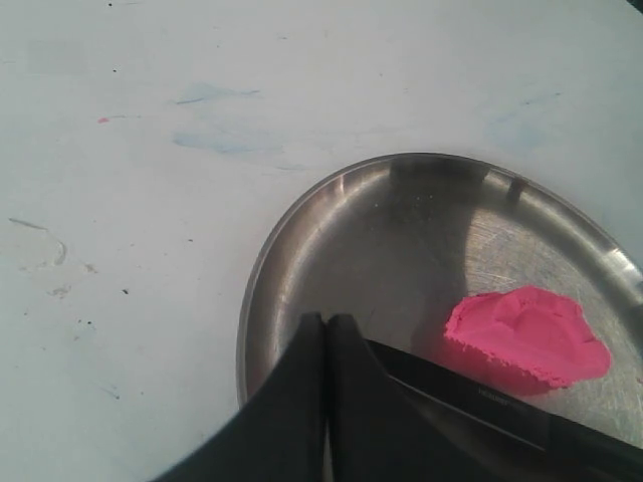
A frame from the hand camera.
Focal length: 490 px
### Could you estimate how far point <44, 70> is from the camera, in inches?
The camera is 11.6 in from point <44, 70>.

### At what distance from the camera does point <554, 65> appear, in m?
Estimated at 0.452 m.

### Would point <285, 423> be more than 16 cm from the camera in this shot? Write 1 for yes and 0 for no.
0

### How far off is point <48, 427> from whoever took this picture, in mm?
Its depth is about 195 mm.

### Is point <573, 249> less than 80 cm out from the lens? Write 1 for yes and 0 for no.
1

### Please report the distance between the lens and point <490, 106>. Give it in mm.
392 mm from the camera.

